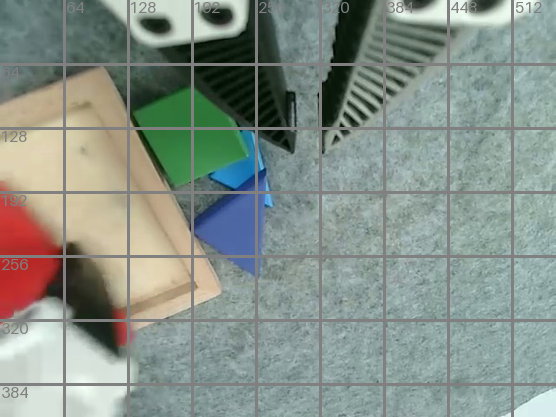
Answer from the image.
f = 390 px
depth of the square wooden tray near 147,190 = 17.6 cm
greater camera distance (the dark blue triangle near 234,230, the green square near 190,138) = the dark blue triangle
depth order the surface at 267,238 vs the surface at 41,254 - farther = the surface at 267,238
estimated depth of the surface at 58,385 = 9.8 cm
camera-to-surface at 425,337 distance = 28.3 cm
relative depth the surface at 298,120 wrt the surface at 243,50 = 9.5 cm
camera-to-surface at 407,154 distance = 20.4 cm
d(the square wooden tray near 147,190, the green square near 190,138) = 3.4 cm
